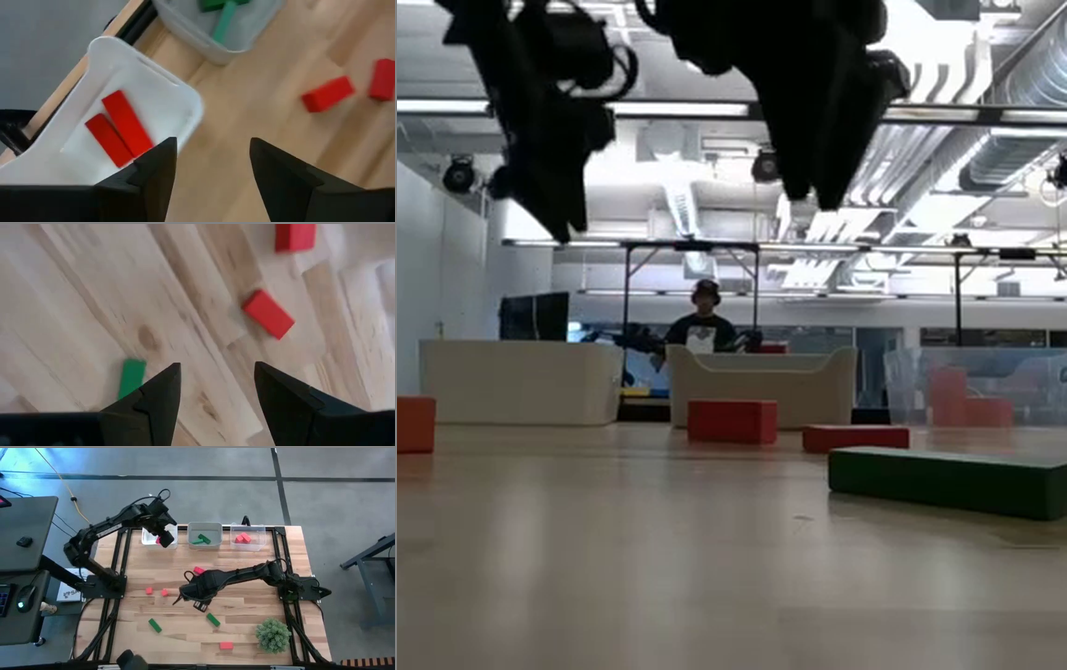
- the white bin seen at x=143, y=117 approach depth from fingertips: 164 mm
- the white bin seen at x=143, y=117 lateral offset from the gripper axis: Left: 89 mm
